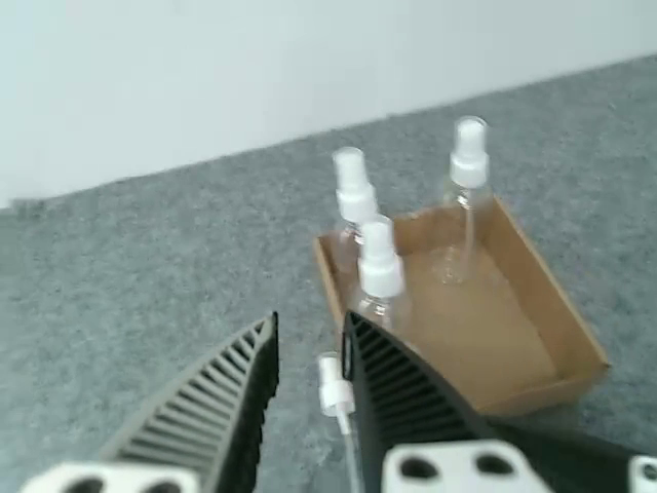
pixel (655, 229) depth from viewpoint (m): 0.367
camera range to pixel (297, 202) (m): 0.443
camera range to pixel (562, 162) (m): 0.427
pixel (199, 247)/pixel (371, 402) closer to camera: pixel (371, 402)
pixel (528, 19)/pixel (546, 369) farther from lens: pixel (528, 19)
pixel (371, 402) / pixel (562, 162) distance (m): 0.412
